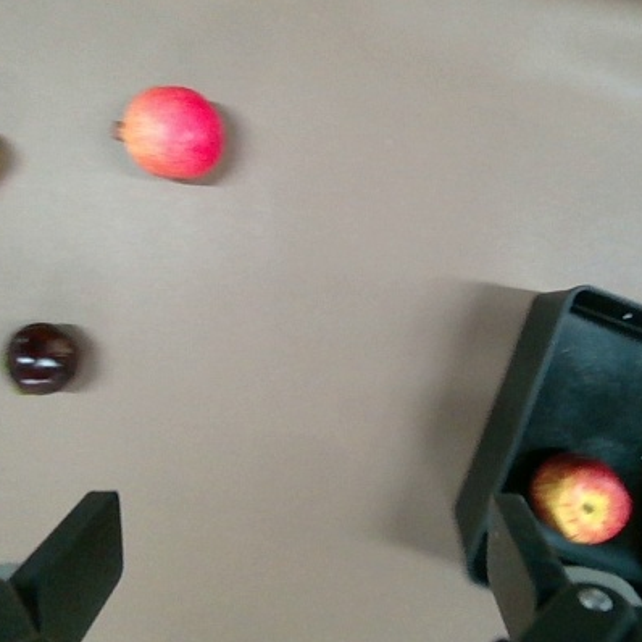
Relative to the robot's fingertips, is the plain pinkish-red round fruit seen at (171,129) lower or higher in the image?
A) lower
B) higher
B)
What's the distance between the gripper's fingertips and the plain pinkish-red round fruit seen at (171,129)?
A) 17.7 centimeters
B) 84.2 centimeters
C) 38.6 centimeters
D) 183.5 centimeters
C)
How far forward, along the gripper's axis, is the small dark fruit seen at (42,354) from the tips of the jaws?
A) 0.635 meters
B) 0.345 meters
B)
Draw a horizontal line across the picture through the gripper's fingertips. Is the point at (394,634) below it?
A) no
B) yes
B)
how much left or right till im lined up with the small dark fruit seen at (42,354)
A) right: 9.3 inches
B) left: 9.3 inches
B)
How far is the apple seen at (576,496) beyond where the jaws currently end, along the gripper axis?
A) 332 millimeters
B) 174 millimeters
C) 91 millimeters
A)
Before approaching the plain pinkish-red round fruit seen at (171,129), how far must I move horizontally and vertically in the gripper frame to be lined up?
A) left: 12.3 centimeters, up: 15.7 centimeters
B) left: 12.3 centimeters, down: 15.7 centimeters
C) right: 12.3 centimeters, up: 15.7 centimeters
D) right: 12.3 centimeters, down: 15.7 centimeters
A)
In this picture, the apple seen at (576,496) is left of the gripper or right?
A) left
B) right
B)
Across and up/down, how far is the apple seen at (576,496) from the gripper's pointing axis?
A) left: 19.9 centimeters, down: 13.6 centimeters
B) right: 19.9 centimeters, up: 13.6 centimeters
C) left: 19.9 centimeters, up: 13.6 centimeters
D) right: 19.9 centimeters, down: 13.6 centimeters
D)
